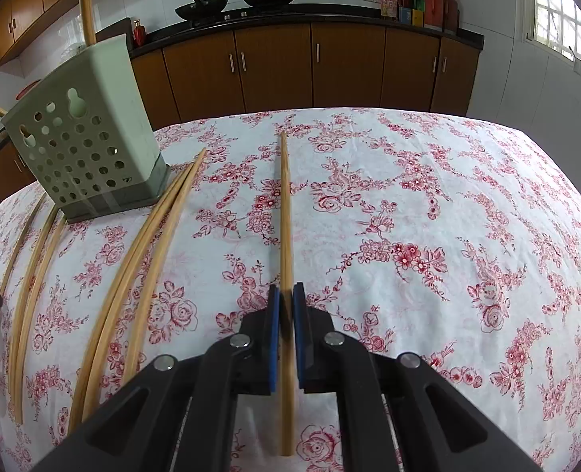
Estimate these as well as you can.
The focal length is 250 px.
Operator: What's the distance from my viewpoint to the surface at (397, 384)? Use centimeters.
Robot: Roughly 6.2 cm.
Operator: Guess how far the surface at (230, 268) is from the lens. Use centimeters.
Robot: Roughly 14.3 cm.
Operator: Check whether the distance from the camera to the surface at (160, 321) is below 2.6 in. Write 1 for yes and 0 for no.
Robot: 0
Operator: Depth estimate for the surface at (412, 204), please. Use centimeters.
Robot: Roughly 17.1 cm.
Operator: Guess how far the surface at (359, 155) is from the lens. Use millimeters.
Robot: I'd say 215 mm.
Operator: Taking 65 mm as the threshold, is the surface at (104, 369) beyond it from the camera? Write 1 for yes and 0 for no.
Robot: 1
